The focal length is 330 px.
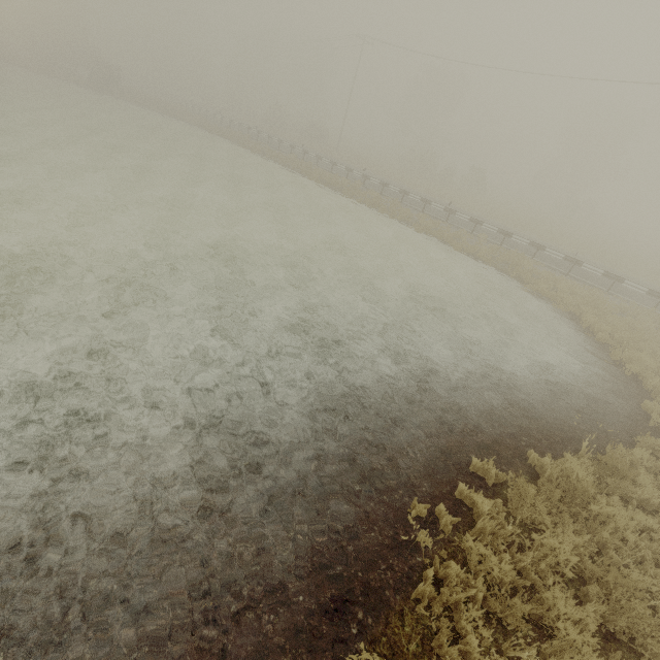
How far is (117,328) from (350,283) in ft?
24.3

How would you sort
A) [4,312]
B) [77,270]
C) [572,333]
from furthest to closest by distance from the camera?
[572,333], [77,270], [4,312]

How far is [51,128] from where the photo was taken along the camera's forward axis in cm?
2175

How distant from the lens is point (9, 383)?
5.49 metres

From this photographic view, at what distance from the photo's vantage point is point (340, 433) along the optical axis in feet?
19.7

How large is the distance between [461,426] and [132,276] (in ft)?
30.1

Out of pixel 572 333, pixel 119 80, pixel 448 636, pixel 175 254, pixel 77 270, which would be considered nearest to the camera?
pixel 448 636

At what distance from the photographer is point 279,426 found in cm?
586

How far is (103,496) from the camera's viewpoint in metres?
4.32

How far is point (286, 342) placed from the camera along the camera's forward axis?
8.03m

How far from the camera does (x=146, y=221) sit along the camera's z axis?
1268 centimetres

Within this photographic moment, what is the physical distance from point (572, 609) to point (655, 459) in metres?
5.57

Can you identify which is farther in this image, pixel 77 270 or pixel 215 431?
pixel 77 270

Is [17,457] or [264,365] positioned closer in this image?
[17,457]

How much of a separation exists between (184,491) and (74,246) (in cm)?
903

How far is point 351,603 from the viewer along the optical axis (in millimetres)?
3902

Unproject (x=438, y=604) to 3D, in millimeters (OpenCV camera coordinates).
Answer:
(1309, 3307, 3971)

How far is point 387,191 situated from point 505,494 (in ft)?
83.5

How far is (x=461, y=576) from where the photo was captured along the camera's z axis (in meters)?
4.25

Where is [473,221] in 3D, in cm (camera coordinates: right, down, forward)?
(937, -709, 2150)

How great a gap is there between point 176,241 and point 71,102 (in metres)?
32.4

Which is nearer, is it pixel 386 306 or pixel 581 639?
pixel 581 639
